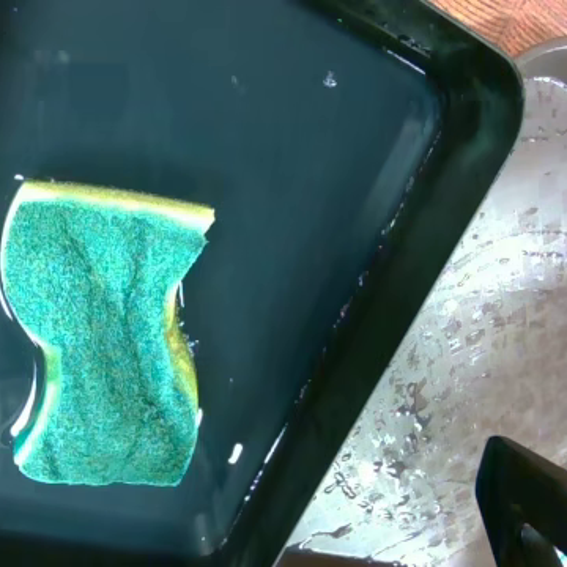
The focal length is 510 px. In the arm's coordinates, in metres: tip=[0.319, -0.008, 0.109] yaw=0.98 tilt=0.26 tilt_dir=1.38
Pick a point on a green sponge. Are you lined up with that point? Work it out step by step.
Green sponge: at (103, 244)
Where the gripper would land: (160, 293)
Error right in the picture ≈ -0.018 m
Error up in the picture ≈ 0.018 m
Picture right, in the arm's axes = (cos(yaw), sin(yaw)) = (cos(0.98), sin(0.98)) = (0.557, 0.830)
Picture up, in the arm's axes = (-sin(yaw), cos(yaw)) = (-0.830, 0.557)
Move = error right * picture right + error up * picture up = -0.018 * (0.557, 0.830) + 0.018 * (-0.830, 0.557) = (-0.025, -0.005) m
New position = tip + move = (0.319, -0.008) + (-0.025, -0.005) = (0.294, -0.013) m
Length of the move = sqrt((-0.025)^2 + (-0.005)^2) = 0.025 m
Lined up (within 0.02 m)? 0.025 >= 0.02, so no
